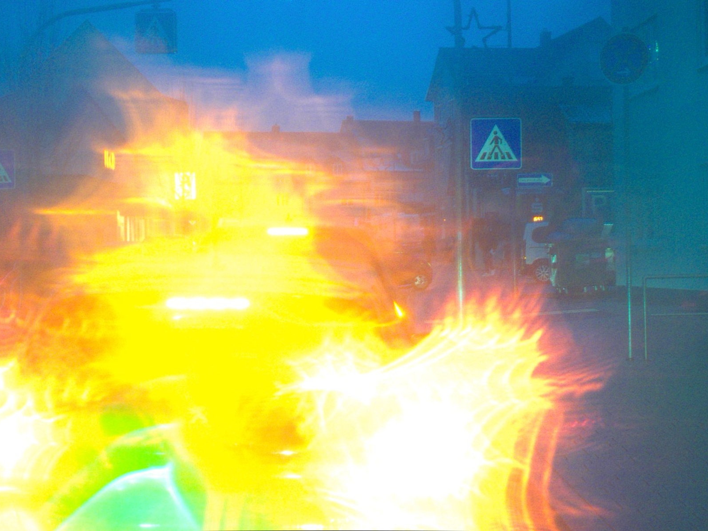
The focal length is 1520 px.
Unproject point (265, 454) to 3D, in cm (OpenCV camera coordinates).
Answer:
(-25, 52, 422)

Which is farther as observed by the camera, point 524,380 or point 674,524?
point 524,380

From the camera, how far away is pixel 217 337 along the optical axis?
15.3 feet

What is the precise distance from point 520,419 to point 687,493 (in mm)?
3727

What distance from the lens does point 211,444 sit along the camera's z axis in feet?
13.9

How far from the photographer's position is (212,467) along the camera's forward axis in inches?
167

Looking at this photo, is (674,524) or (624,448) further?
(624,448)

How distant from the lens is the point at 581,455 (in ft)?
34.1

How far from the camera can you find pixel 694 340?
67.8ft

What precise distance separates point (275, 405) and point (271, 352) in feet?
0.95

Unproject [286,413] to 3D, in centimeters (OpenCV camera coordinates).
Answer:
(-19, 42, 429)

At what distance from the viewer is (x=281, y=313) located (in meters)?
4.77

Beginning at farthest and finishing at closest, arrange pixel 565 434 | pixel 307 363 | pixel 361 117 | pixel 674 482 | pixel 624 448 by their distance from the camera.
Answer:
pixel 361 117 → pixel 565 434 → pixel 624 448 → pixel 674 482 → pixel 307 363

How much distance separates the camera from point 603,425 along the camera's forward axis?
11868mm

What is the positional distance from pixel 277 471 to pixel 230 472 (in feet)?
0.43

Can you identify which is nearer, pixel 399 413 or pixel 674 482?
pixel 399 413

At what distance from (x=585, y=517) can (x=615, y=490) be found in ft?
2.68

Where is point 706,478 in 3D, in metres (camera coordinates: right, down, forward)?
(2.10, 1.26, 9.07)

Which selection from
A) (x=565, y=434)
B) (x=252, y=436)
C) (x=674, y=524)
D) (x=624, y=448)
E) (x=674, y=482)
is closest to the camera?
(x=252, y=436)

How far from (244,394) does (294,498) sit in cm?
35

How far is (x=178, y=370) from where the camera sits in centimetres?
448

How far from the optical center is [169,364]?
4.56 m

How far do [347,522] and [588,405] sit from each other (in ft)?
30.3
